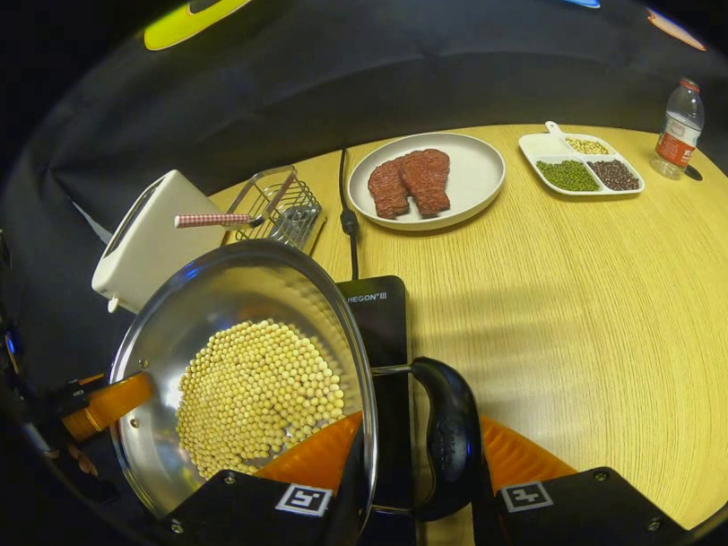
1. Point <229, 137> or point <496, 385>, which one's closer?
A: point <496, 385> B: point <229, 137>
A
2. Which of the two, point <383, 312> or point <349, 117>, is further from the camera?
A: point <383, 312> B: point <349, 117>
B
3. Relative to point <621, 312>, how far back does point <567, 246> sit?
A: 2.9 cm B: 6.2 cm
B
4. I want to know how far point <291, 336> is from the camera.
A: 13.0 cm B: 20.9 cm
B
5. What is the distance between point <567, 246> and point <383, 312>, measured point to point?
A: 10.2 cm B: 43.8 cm C: 21.1 cm D: 90.9 cm
C
6. Q: distance between point <349, 117> and point <229, 137>?
A: 42.5 cm B: 23.7 cm
B
